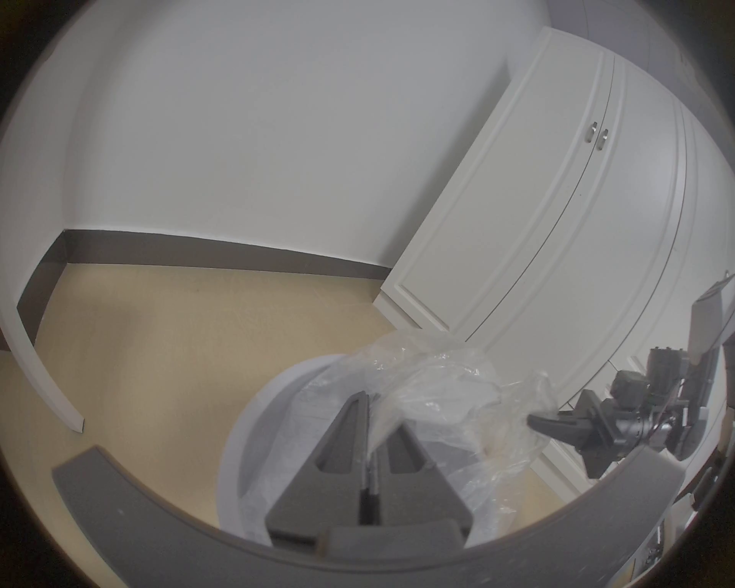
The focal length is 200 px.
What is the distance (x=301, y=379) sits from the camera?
0.14 m

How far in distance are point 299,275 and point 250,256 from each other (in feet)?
0.71

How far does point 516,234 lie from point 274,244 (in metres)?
0.79

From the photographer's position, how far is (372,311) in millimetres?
836

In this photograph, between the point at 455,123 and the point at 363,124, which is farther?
the point at 455,123

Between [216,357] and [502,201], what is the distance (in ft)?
2.93

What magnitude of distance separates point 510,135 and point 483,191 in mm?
262

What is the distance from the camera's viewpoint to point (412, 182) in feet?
2.73

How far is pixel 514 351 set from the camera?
1.716 ft

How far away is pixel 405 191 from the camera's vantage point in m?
0.85

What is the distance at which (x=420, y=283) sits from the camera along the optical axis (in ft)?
2.41

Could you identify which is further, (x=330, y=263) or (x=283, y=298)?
(x=330, y=263)

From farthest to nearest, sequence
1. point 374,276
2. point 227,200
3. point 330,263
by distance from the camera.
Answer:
point 374,276, point 330,263, point 227,200

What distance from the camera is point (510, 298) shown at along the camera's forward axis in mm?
536

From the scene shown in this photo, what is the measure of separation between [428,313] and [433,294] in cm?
7.1

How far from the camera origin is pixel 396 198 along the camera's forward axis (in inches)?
33.04

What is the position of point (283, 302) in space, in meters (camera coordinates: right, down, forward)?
(-0.255, 0.024, 0.584)

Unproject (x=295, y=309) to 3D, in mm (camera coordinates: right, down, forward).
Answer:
(-219, 44, 589)

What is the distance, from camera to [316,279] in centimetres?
80.8

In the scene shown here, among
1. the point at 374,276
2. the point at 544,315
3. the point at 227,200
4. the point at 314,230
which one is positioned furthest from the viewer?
the point at 374,276

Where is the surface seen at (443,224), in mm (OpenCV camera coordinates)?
(279, -257, 673)

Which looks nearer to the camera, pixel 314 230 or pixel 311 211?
pixel 311 211

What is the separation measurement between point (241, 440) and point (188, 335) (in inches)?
14.97
